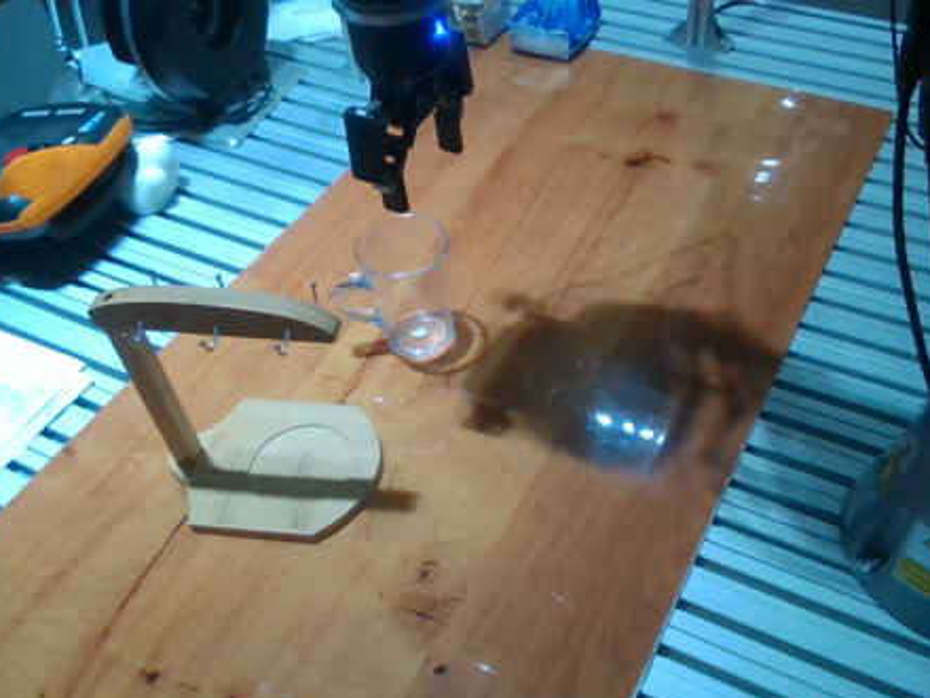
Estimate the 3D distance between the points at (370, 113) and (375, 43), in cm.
4.9
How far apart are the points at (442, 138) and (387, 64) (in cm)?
14.2
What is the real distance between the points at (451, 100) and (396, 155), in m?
0.077
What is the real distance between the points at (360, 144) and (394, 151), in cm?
3.3
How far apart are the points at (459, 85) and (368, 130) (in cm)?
13.8
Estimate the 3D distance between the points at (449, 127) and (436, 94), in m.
0.060
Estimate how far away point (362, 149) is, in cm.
73.6
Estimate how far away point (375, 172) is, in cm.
74.4
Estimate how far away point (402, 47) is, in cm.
70.4
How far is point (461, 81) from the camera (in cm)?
82.0
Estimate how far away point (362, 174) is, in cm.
75.3
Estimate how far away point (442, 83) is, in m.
0.775
